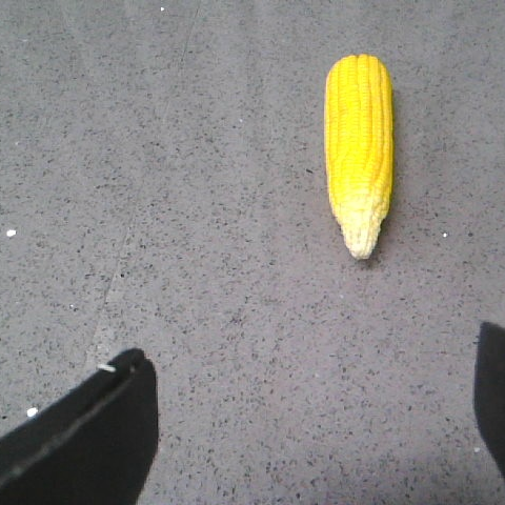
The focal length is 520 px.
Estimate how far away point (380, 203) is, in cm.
32.9
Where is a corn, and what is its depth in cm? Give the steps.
Position in the image: (358, 107)
Edge pixels: (326, 156), (391, 156)
Size in pixels = 391 − 326 = 65 px
True size ≈ 4.4 cm
Depth = focal length × true size / size in pixels = 520 × 4.4 / 65 = 35.2 cm
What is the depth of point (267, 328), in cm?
31.3
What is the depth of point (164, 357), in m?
0.303
